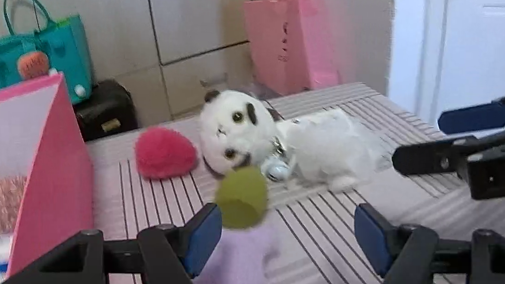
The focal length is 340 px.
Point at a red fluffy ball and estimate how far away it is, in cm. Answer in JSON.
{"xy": [165, 153], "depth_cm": 30.7}
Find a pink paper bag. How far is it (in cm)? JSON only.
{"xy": [288, 39], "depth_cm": 83.4}
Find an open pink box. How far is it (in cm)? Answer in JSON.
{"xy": [50, 145], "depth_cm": 19.6}
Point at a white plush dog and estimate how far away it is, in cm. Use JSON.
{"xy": [244, 131], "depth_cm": 28.9}
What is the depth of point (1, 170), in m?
0.280
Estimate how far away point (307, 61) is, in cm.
77.9
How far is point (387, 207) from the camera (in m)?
0.277
